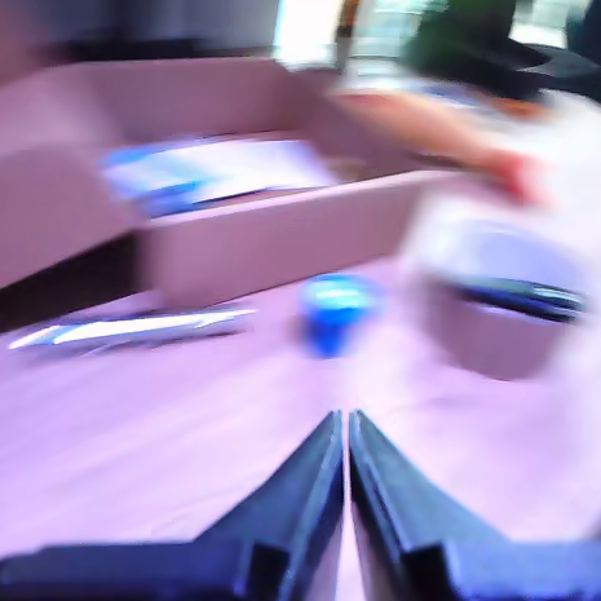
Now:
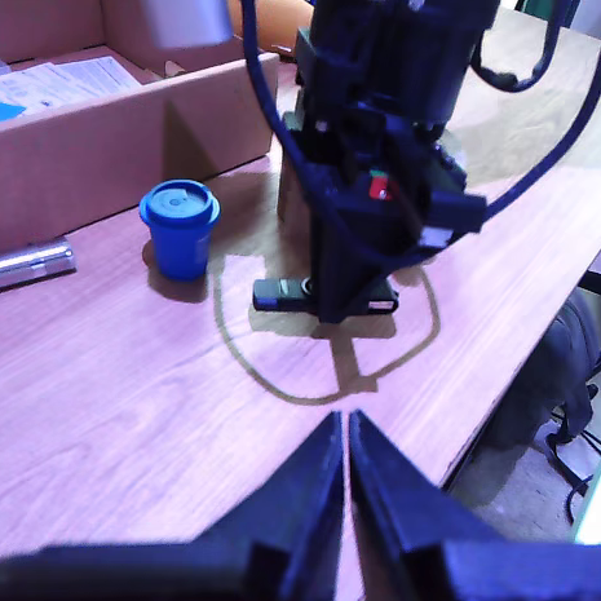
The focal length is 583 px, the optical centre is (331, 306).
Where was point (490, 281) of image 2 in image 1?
out of view
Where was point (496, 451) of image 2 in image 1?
hidden
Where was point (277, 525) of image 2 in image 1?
on the gripper
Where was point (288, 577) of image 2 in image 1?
on the gripper
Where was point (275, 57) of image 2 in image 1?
[440, 174]
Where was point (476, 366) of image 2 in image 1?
[588, 494]
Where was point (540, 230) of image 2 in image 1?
out of view
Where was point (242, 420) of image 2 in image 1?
hidden
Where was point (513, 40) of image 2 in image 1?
out of view
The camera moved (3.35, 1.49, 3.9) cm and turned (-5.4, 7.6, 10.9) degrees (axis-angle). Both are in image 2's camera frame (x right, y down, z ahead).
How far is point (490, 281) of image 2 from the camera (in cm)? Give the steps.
Match in image 1: out of view, so can't triangulate
Estimated depth: about 33.7 cm
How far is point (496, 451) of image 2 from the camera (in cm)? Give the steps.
Match in image 1: hidden, so can't triangulate
Estimated depth: about 117.4 cm
